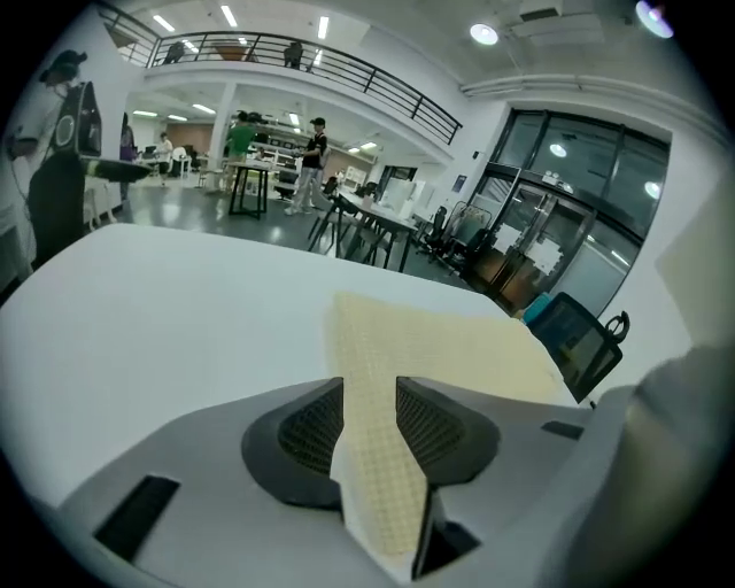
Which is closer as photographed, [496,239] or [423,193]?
[496,239]

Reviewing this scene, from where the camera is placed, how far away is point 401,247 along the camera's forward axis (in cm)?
376.8

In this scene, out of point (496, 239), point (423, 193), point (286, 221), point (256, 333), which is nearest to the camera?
point (256, 333)

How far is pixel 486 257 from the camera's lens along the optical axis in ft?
10.65

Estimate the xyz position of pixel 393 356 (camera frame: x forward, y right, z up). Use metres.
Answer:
(0.199, 0.029, -0.076)

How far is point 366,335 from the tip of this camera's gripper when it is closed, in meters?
0.10

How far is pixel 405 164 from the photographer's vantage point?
5.05 metres

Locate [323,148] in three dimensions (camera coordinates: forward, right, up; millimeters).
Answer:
(2536, -819, 2584)

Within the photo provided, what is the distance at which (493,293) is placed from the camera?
3.07 metres

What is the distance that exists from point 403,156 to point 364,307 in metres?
6.76

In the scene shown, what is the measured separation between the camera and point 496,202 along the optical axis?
303.5 cm

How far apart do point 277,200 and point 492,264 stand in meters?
4.89

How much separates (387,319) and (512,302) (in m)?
3.63

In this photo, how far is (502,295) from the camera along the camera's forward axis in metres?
2.90

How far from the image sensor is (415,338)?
239 mm

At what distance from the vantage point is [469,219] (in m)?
3.39

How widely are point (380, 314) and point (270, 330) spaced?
14.8cm

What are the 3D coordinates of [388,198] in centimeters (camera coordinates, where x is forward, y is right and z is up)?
(573.5, 70.0, 338.6)

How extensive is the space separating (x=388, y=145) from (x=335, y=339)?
21.161ft

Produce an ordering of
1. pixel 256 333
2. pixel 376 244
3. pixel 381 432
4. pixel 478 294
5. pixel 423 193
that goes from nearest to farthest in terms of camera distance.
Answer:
pixel 381 432 → pixel 256 333 → pixel 478 294 → pixel 376 244 → pixel 423 193

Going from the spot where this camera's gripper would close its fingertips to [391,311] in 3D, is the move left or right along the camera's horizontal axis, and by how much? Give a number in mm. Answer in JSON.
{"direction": "right", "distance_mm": 26}

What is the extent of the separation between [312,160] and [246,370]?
359.9 cm

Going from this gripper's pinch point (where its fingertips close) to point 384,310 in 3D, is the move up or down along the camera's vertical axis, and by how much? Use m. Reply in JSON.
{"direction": "up", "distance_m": 0.027}

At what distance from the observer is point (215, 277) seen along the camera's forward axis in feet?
0.61

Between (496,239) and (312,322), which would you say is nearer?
(312,322)

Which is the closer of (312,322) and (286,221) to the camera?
(312,322)

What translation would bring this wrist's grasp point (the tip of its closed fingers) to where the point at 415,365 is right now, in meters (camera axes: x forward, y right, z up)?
(0.089, 0.048, -0.035)
